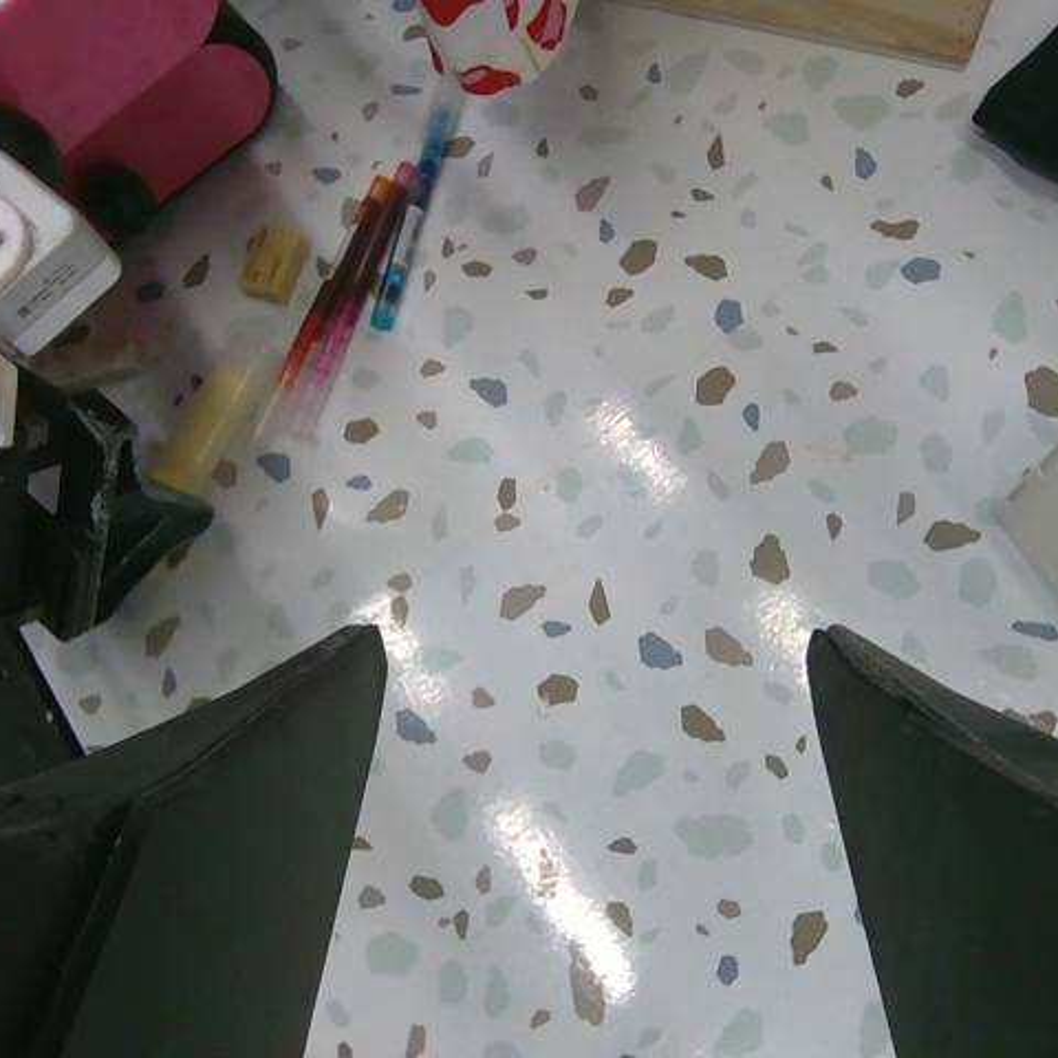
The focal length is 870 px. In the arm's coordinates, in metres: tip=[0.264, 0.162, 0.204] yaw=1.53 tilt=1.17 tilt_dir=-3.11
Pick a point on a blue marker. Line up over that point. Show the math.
Blue marker: at (446, 109)
Where the gripper would land: (676, 730)
Gap right in the picture: about -0.104 m
Gap up in the picture: about 0.295 m
Picture right, in the arm's axes = (cos(yaw), sin(yaw)) = (cos(1.53), sin(1.53)) = (0.041, 0.999)
Picture up, in the arm's axes = (-sin(yaw), cos(yaw)) = (-0.999, 0.041)
Move = gap right * picture right + gap up * picture up = -0.104 * (0.041, 0.999) + 0.295 * (-0.999, 0.041) = (-0.299, -0.092) m
New position = tip + move = (0.264, 0.162) + (-0.299, -0.092) = (-0.035, 0.070) m
Length of the move = sqrt((-0.299)^2 + (-0.092)^2) = 0.313 m
Already lined up (within 0.02 m)? 0.313 >= 0.02, so no
